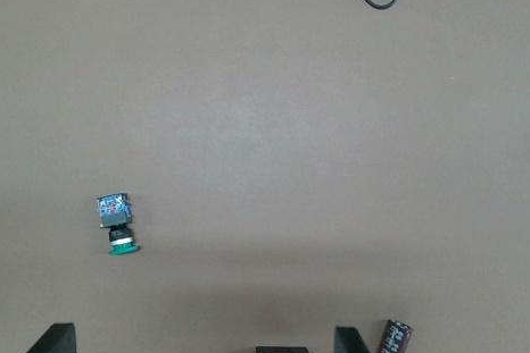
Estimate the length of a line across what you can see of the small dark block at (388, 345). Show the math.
Actual size ≈ 3.4 cm
Edges: (379, 342), (405, 351)
Size in pixels = √((405 - 379)² + (351 - 342)²) = 28 px
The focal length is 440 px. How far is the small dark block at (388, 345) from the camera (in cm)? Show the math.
Depth = focal length × actual size / size in pixels = 440 × 3.4 / 28 = 53.4 cm
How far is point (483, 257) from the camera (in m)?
0.591
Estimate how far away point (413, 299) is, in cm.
59.4
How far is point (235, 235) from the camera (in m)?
0.598
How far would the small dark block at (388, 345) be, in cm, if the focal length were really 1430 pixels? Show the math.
Depth = focal length × actual size / size in pixels = 1430 × 3.4 / 28 = 173.6 cm
